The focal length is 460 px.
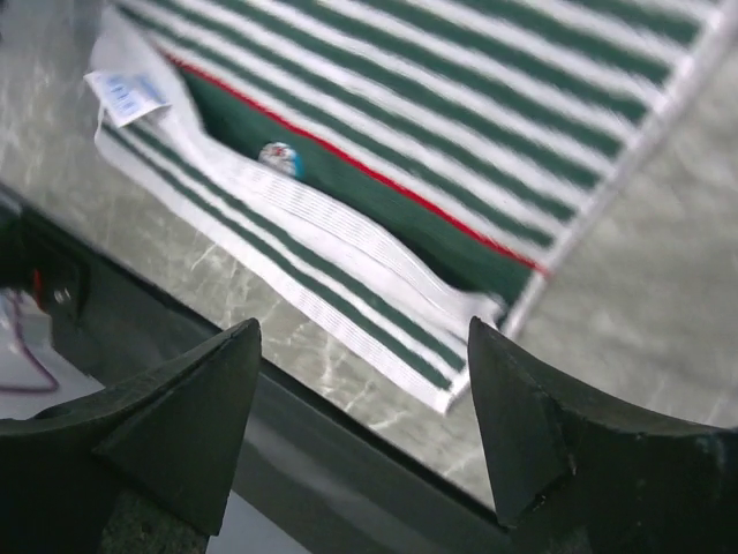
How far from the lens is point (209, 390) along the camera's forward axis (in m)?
0.105

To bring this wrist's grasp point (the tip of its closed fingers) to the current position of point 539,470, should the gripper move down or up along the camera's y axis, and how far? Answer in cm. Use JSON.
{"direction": "down", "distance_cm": 1.7}

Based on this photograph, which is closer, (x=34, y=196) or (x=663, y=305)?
(x=663, y=305)

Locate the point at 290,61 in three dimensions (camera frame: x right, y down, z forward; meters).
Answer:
(-0.050, -0.122, 0.258)

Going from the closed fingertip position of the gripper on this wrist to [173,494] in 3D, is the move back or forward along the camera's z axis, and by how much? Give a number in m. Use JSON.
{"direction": "back", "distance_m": 0.062}

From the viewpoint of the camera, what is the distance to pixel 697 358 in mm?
196

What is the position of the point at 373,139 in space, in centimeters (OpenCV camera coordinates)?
(-0.3, -7.3, 24.3)

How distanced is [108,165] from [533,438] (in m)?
0.396

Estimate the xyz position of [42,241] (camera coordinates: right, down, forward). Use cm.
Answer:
(-32.1, -3.1, 42.7)

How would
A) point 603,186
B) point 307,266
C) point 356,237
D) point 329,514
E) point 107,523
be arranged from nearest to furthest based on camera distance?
1. point 107,523
2. point 603,186
3. point 356,237
4. point 307,266
5. point 329,514

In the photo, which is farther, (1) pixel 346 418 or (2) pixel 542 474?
(1) pixel 346 418

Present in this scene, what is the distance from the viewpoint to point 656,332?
0.202m

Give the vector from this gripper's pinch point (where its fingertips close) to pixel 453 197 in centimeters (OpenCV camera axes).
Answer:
(4.4, -5.8, 8.2)

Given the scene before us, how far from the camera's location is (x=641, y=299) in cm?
20.2

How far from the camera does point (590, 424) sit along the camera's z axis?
0.067m

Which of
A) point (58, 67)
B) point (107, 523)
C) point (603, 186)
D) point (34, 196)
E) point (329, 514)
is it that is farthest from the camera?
point (34, 196)

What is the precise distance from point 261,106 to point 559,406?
253 mm

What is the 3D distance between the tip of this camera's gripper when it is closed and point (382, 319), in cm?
12.1

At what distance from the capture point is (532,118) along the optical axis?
20.6 cm

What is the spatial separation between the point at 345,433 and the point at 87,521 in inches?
9.78

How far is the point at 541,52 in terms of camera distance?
0.198 meters

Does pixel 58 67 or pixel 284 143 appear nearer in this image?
pixel 284 143

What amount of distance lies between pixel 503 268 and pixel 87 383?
43.8 cm

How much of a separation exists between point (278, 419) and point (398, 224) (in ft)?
0.581

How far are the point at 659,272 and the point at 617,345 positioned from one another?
38 millimetres

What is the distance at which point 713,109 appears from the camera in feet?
0.576

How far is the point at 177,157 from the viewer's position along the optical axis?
32.3 centimetres
